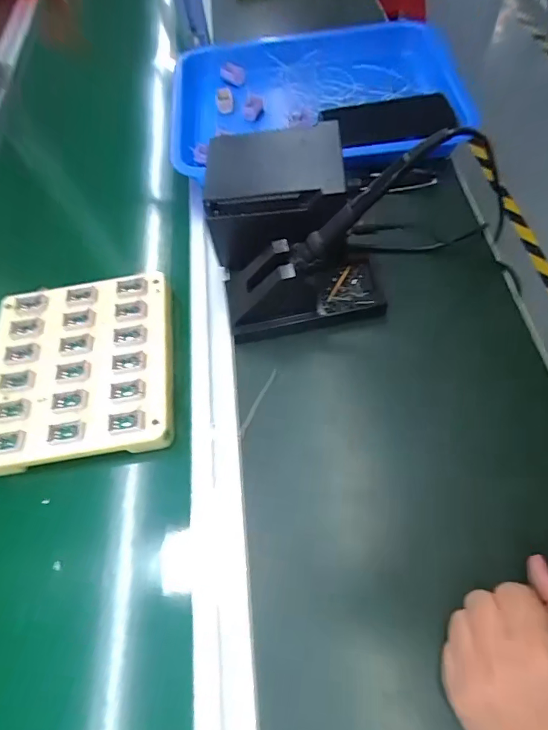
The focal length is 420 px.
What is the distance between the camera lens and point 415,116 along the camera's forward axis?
1.855 ft

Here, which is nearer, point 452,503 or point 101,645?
point 452,503

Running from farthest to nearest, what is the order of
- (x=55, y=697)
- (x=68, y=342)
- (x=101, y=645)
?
1. (x=101, y=645)
2. (x=55, y=697)
3. (x=68, y=342)

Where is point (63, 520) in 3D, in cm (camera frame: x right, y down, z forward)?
(-40.5, 30.3, 81.5)

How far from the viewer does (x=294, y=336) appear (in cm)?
43.1

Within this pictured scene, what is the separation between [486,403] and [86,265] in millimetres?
985

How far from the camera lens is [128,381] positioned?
0.405 metres

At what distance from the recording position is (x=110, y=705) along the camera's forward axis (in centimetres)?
72.6

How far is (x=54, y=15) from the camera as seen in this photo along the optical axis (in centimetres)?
102.0

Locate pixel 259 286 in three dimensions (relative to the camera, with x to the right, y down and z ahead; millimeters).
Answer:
(-12, -72, 400)

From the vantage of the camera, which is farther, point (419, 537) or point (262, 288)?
point (419, 537)

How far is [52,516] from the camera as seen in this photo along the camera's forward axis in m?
0.808

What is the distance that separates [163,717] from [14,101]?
1.116 meters

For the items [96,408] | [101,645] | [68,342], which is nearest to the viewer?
[96,408]

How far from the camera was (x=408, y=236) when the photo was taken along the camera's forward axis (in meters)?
0.457

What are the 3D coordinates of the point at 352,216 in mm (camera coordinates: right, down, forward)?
(66, -123, 357)

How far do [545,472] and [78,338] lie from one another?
0.498 m

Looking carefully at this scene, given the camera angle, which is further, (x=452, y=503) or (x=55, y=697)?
(x=55, y=697)

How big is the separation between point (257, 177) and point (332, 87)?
0.309 metres

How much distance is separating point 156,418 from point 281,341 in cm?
14.5

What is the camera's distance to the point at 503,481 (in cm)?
43.0

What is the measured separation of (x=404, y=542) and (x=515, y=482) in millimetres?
138

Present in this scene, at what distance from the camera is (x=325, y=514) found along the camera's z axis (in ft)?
1.581
